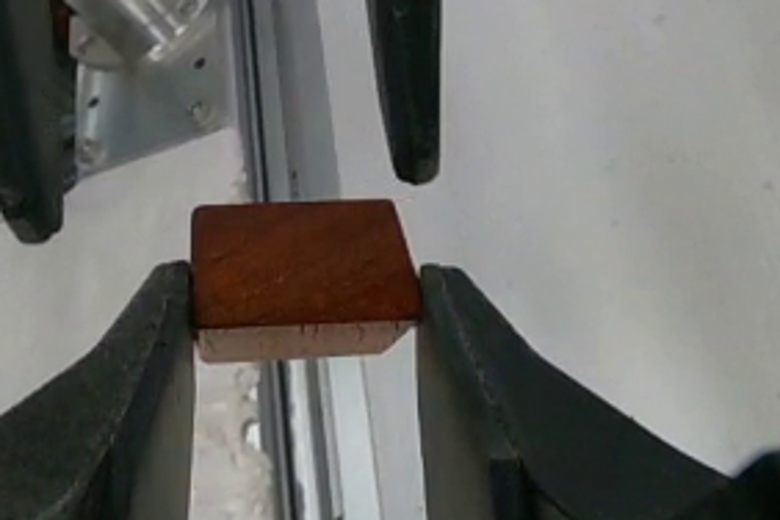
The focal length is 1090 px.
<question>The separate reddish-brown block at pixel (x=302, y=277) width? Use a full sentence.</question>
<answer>For the separate reddish-brown block at pixel (x=302, y=277), the width is 29 millimeters.</answer>
